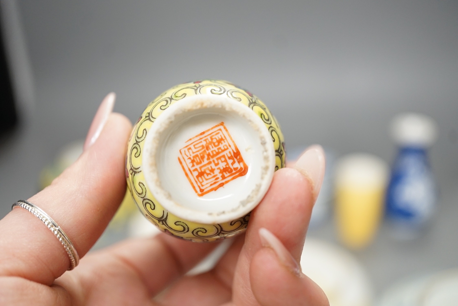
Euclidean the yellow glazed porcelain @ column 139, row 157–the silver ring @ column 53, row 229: 2.7 centimeters.
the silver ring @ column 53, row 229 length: 2.0 centimeters.
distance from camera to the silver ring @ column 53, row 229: 14.3 centimeters.
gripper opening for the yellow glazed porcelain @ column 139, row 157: 3.8 centimeters.
